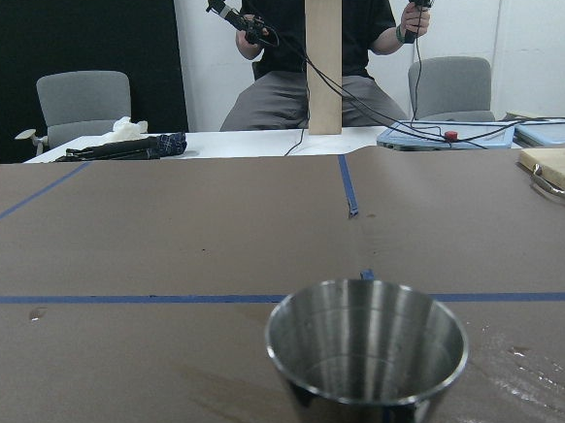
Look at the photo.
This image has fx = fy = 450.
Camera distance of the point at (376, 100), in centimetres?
about 146.6 cm

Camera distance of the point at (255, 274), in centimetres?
about 37.4 cm

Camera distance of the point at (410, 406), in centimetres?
about 9.3 cm

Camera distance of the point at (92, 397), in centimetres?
about 25.3 cm

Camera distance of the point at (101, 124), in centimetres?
about 231.7 cm

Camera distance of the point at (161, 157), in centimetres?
about 113.8 cm

